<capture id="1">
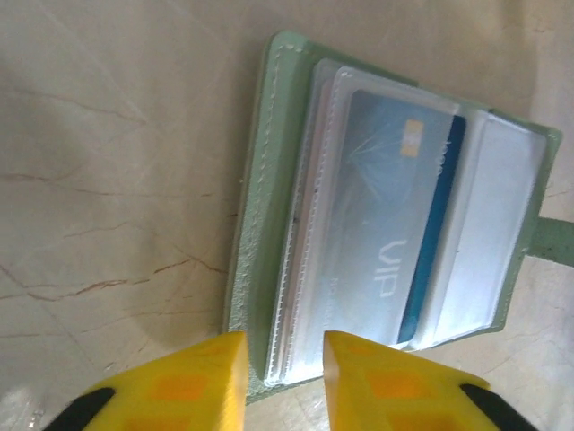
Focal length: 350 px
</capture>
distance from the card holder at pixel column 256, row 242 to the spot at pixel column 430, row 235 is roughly 2.7 in
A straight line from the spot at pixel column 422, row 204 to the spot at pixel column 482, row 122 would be 1.6 in long.
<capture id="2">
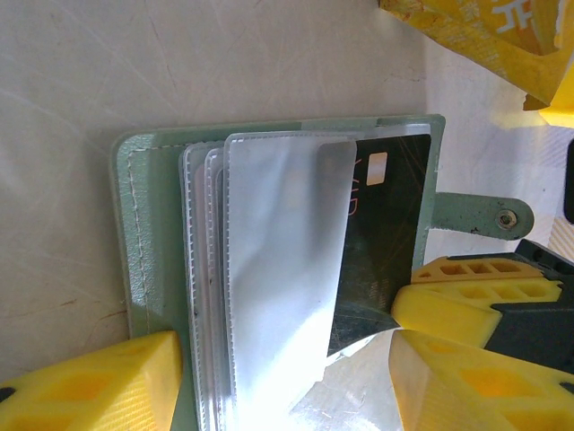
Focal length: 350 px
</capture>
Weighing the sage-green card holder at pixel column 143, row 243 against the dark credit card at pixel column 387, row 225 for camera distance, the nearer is the sage-green card holder.
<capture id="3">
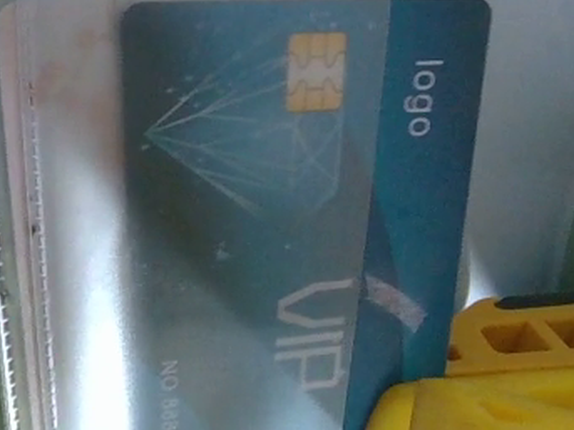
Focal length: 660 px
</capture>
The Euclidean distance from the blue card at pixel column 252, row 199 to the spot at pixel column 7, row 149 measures 1.3 in.
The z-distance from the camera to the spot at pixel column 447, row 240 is 4.3 in.
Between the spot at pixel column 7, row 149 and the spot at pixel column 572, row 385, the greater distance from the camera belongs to the spot at pixel column 572, row 385.
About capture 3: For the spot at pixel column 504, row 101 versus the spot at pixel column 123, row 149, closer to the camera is the spot at pixel column 123, row 149.
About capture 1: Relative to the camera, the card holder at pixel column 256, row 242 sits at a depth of 3.8 in.
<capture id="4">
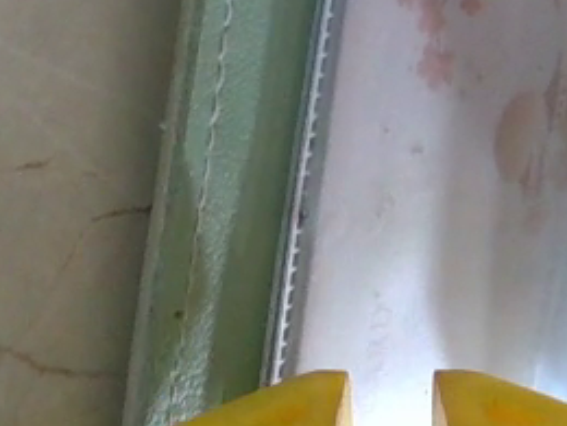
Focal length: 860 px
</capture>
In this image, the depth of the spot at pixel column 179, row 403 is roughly 3.6 in.
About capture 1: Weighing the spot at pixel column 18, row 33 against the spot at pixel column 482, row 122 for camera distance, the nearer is the spot at pixel column 18, row 33.
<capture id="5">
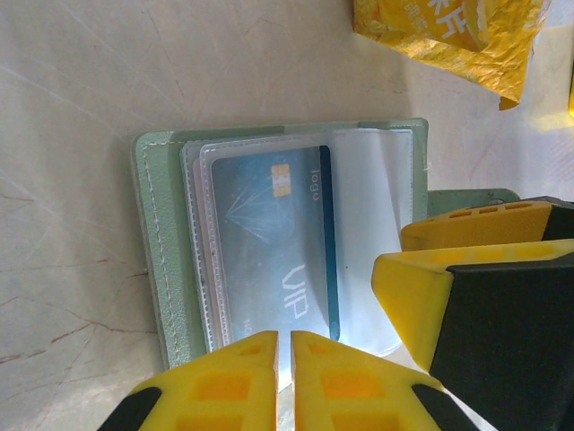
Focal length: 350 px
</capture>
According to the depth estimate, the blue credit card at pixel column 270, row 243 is 4.8 in from the camera.
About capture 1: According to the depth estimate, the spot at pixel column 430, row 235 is 5.0 in from the camera.
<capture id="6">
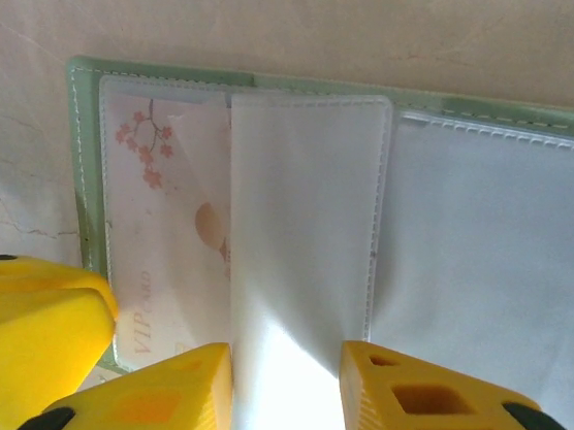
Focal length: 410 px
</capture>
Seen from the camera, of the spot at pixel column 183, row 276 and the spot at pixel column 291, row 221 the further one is the spot at pixel column 183, row 276.
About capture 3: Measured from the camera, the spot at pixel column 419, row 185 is 4.0 in away.
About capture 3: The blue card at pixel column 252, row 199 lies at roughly 3.6 in from the camera.
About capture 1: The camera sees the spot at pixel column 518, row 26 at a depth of 5.6 in.
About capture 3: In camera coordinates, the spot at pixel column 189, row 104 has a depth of 3.3 in.
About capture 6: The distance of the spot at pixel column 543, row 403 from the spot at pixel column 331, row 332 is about 1.7 in.
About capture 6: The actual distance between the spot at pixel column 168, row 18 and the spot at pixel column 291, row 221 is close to 2.5 in.
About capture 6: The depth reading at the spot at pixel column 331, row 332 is 3.8 in.
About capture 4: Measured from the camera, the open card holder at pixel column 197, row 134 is 3.3 in away.
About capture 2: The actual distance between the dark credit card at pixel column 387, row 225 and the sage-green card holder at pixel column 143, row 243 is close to 3.4 in.
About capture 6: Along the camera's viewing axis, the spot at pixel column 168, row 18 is 4.1 in out.
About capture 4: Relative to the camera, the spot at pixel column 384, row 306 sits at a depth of 4.1 in.
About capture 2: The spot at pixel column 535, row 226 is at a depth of 19.0 in.
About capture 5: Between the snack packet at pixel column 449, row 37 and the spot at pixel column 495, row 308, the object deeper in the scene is the snack packet at pixel column 449, row 37.
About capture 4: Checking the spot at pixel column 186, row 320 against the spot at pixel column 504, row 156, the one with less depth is the spot at pixel column 186, row 320.
